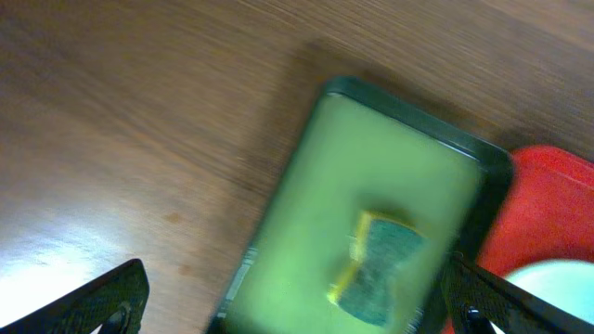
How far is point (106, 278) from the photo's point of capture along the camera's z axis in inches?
3.03

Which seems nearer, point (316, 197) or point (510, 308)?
point (510, 308)

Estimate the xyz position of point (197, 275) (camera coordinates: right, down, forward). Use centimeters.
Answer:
(-9.8, 10.5, 29.2)

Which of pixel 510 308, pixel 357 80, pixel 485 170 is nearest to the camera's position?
pixel 510 308

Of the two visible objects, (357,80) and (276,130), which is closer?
(357,80)

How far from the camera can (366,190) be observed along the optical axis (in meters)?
0.292

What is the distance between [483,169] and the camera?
29.0cm

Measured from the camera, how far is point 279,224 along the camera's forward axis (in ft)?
0.951

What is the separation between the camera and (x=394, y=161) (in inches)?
11.50

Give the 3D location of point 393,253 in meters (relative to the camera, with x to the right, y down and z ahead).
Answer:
(0.084, 0.076, 0.267)

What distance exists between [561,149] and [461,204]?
104 millimetres

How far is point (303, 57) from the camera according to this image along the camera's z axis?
295mm

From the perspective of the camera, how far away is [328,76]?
29.5 cm

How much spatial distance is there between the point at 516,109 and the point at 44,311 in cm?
36.9

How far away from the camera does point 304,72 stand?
29.5 centimetres

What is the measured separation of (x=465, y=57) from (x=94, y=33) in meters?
0.367

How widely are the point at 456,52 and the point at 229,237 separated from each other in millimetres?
289

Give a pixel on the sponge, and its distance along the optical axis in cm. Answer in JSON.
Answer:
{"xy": [380, 264], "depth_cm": 26.6}
